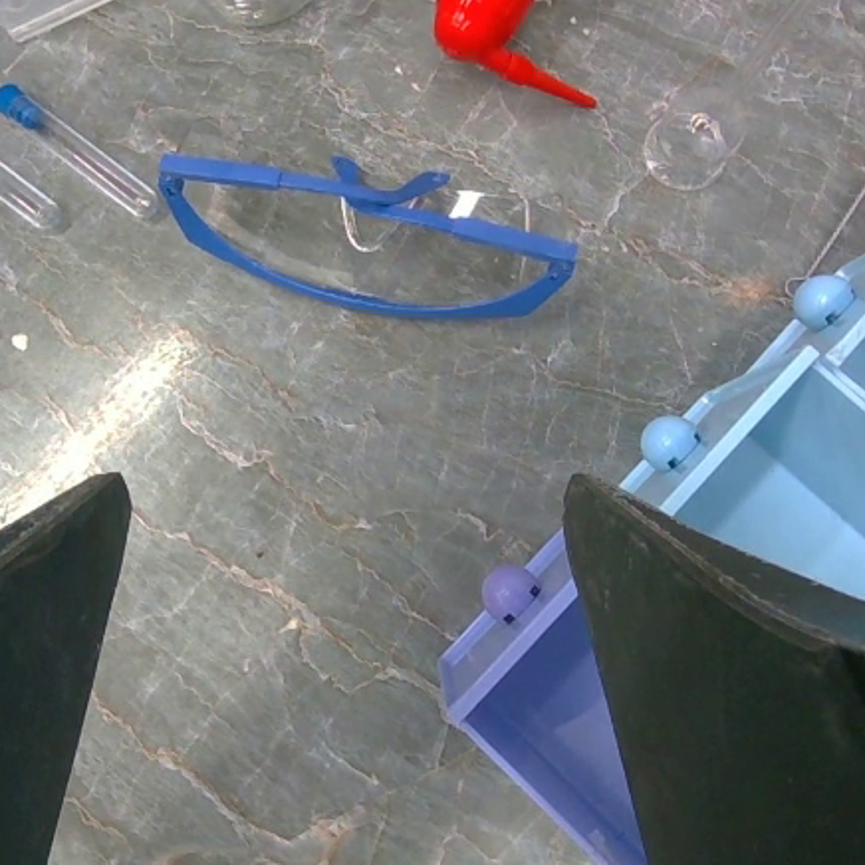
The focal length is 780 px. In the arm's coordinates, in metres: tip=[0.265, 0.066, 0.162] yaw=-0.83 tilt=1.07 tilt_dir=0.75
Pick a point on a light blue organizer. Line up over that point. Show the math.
Light blue organizer: pixel (840, 463)
Going straight down, the gripper lands at: (358, 527)
Gap right in the picture: about 0.162 m
Gap up in the picture: about 0.017 m
Picture right, in the arm's axes = (cos(yaw), sin(yaw)) = (cos(-0.83), sin(-0.83)) = (0.675, -0.738)
Picture up, in the arm's axes = (-sin(yaw), cos(yaw)) = (0.738, 0.675)
Move = gap right * picture right + gap up * picture up = 0.162 * (0.675, -0.738) + 0.017 * (0.738, 0.675) = (0.122, -0.108) m
Target = tip + move = (0.265, 0.066) + (0.122, -0.108) = (0.387, -0.042) m
Distance to move = sqrt(0.122^2 + (-0.108)^2) = 0.163 m
Lined up to begin with (within 0.02 m)? 0.163 >= 0.02, so no
